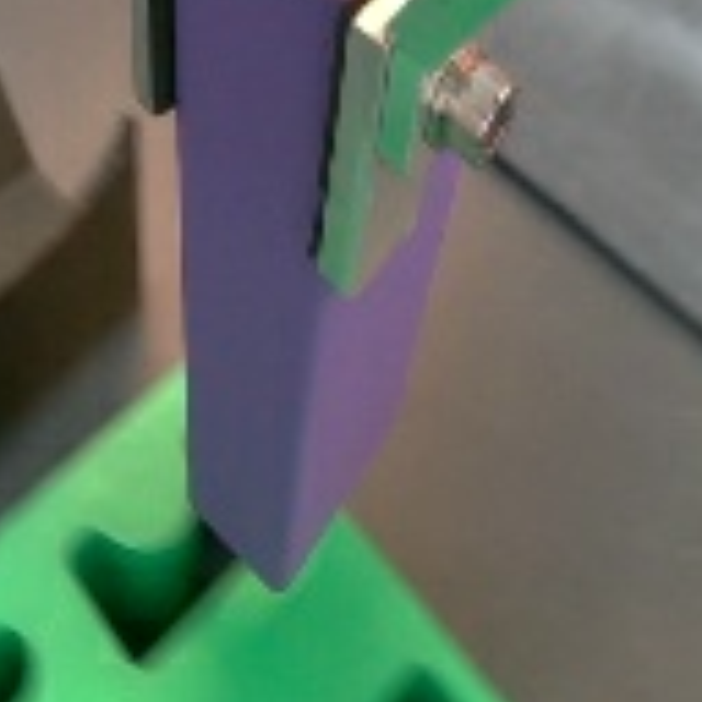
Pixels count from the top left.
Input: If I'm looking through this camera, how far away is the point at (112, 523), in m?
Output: 0.261
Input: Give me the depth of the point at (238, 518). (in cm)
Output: 22.8
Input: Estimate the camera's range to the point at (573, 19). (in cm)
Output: 42.4
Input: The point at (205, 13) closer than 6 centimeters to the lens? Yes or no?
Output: no
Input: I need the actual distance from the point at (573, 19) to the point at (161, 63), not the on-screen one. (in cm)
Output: 32.3
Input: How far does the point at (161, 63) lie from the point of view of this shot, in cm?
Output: 14.2
